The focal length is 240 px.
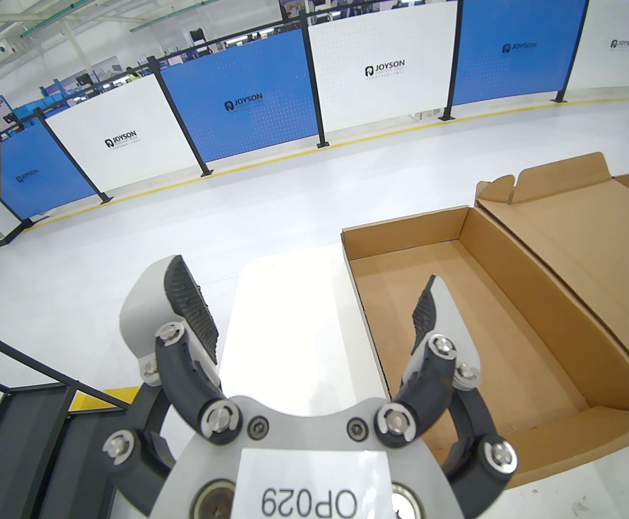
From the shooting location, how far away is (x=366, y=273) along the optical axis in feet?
1.291

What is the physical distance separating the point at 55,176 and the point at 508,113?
530.2 cm

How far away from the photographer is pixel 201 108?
243.2 centimetres

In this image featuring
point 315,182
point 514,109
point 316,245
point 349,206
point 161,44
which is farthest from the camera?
point 161,44

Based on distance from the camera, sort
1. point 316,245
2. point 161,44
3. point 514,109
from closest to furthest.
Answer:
point 316,245 < point 514,109 < point 161,44

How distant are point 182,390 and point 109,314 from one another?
1.869m

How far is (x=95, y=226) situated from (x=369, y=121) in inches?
127.12

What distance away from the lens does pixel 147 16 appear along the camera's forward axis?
2.822m

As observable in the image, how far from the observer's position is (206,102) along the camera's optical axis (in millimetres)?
2398

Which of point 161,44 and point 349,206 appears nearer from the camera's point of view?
point 349,206

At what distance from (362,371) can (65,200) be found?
13.478 feet

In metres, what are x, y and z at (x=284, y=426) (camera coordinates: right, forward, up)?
(-0.005, 0.061, -0.043)

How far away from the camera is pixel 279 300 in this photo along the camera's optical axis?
0.391 metres

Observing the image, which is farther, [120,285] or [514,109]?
[514,109]

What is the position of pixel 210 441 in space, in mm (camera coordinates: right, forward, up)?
(-23, 57, -45)

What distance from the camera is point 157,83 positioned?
2.235 m

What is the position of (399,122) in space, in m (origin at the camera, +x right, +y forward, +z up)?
(1.122, 2.656, 1.637)

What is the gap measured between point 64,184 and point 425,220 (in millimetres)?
3990

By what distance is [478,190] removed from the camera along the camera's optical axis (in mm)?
374

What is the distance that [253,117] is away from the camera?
2.541m

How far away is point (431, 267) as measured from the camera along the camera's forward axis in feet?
1.238

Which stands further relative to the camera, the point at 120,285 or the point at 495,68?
the point at 495,68

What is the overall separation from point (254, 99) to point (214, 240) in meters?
1.689
